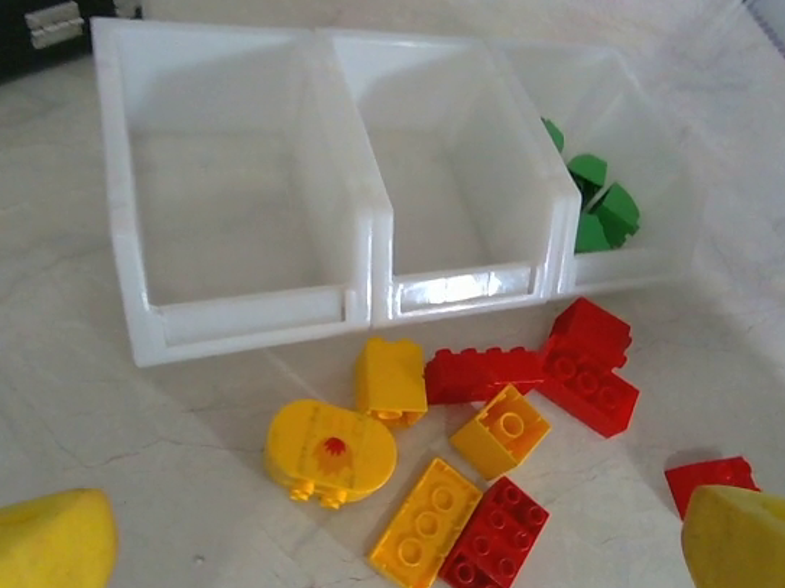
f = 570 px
### In the picture, is the red lego near (x=730, y=470) further left or further right than the yellow brick near (x=417, y=542)?
right

### Is the yellow brick near (x=417, y=542) wider than 2 centimeters in width? Yes or no?
yes

